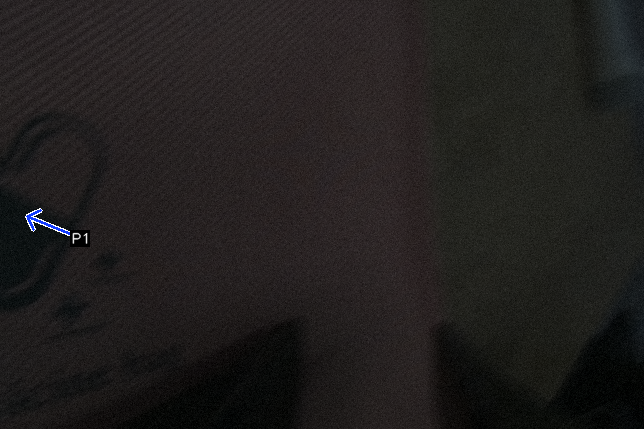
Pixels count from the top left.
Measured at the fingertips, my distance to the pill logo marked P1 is 8.4 centimetres.
